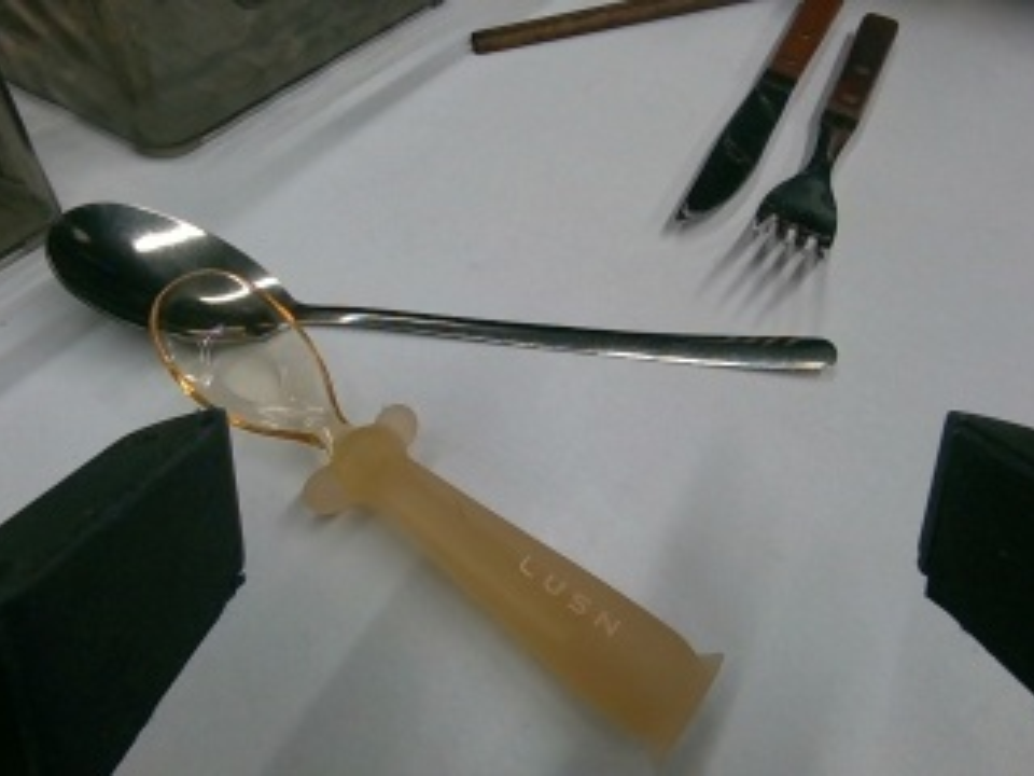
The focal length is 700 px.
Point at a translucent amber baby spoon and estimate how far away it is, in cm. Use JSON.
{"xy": [615, 654], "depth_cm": 11.3}
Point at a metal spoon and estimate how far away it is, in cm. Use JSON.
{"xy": [124, 250], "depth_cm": 14.8}
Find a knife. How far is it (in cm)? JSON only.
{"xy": [741, 140], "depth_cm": 23.7}
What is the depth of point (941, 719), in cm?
13.0
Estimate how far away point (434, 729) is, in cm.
11.8
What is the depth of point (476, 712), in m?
0.120
